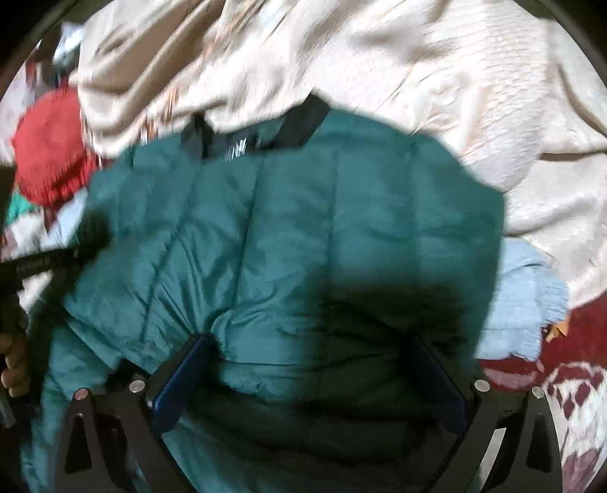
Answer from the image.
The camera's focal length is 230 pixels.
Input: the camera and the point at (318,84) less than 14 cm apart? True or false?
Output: False
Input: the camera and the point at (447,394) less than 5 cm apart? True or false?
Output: False
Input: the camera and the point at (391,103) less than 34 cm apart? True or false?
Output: True
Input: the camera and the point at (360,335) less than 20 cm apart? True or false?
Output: True
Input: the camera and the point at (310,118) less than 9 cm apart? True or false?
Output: False
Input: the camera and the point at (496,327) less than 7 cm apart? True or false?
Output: False
